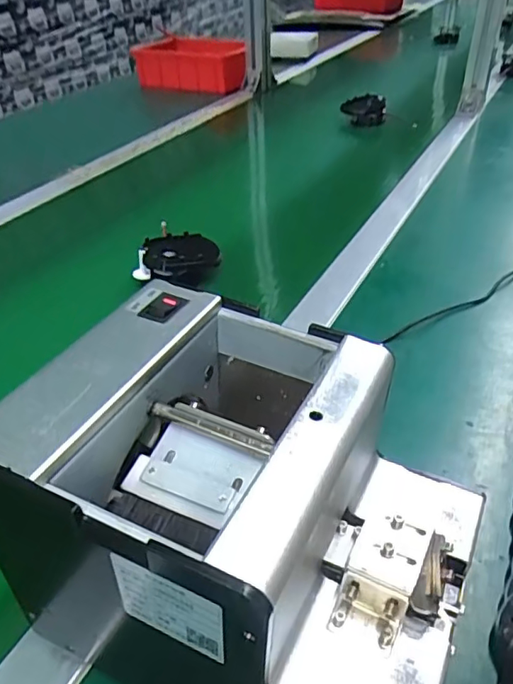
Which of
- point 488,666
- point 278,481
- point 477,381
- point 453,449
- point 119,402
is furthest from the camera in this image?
point 477,381

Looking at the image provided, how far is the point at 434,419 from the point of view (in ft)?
1.313

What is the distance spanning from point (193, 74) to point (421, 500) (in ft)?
3.515

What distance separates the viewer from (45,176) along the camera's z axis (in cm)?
137.6

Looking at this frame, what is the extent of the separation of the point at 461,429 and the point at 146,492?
0.267 meters

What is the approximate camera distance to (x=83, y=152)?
135.3 centimetres

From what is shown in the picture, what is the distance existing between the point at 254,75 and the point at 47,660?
1112 millimetres

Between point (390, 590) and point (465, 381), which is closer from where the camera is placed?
point (390, 590)

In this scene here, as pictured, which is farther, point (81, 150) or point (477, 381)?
point (81, 150)

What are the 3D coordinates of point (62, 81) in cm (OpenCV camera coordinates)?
(-77.1, -102.8, 232.0)

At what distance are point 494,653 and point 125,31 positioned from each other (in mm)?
2825

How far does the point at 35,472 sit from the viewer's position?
0.570 feet

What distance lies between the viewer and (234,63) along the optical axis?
3.612ft

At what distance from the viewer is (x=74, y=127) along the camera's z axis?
4.329ft

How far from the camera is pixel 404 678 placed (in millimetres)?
185

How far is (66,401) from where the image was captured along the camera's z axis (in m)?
0.199

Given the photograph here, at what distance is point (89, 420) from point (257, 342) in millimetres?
88

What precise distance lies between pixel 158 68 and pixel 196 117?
0.261m

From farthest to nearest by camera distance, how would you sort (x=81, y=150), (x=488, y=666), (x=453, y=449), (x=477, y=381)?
(x=81, y=150) > (x=477, y=381) > (x=453, y=449) > (x=488, y=666)

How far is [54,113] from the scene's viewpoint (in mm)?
1301

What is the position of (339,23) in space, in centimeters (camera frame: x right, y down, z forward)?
(25.3, -95.6, 174.8)

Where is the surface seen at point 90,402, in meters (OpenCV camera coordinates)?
(-0.059, 0.022, 0.198)

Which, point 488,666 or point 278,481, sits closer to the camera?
point 278,481
